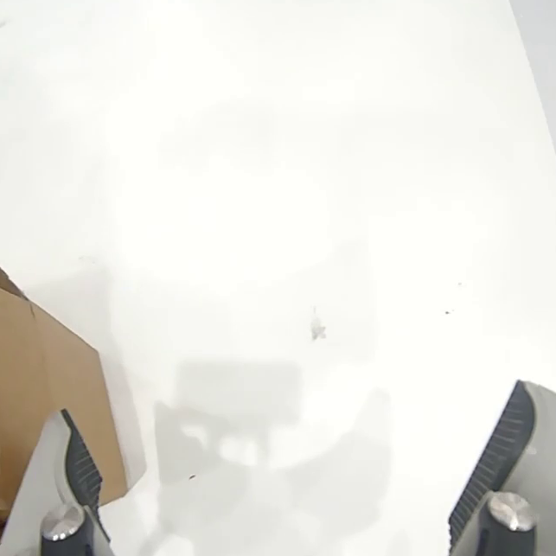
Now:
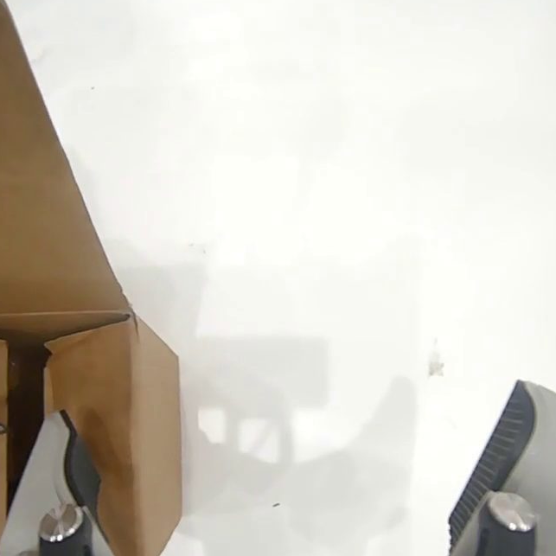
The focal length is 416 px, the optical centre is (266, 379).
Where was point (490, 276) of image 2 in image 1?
[354, 244]
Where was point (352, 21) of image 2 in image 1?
[201, 44]
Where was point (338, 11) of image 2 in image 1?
[188, 38]
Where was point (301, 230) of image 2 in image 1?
[179, 230]
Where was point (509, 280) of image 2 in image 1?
[371, 246]
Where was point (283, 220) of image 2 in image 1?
[162, 223]
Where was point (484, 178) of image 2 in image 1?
[336, 162]
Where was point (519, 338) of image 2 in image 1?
[388, 294]
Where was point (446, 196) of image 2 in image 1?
[304, 182]
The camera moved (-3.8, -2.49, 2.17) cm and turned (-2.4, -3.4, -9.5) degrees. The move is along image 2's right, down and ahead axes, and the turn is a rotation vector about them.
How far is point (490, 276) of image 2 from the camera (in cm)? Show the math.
Same point in image 1: (354, 244)
Lens distortion: small
Without the rotation = (354, 244) rotated by (2.4, 3.4, 9.5) degrees = (405, 241)
Parallax in x = 405 − 490 = -85 px
Pixels from centre = 405 − 266 = 139 px
Depth = (focal length × move right − pixels from centre × move ahead) / parallax = (416 × (-3.8) − 139 × 2.17) / (-85) = (-1580.8 − 301.63) / (-85) = -1882.43 / (-85) = 22.1 cm
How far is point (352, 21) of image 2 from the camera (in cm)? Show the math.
Same point in image 1: (201, 44)
Lens distortion: too large to triangulate
Depth ≈ 22.2 cm
